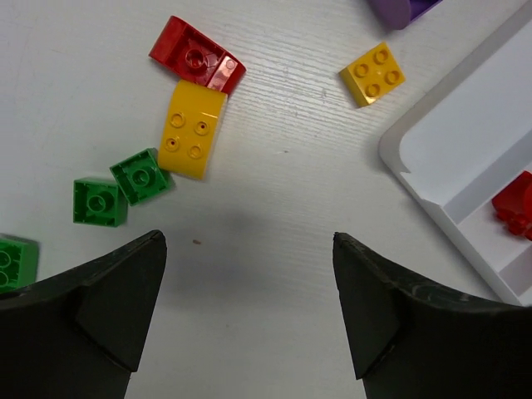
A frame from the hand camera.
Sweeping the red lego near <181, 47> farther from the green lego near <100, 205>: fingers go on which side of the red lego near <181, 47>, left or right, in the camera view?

Left.

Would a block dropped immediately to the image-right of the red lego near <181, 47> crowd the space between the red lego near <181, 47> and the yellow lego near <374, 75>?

Yes.

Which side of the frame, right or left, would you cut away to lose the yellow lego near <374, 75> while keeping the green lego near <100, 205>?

Right.

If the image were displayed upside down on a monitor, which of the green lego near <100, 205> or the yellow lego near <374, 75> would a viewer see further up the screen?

The green lego.

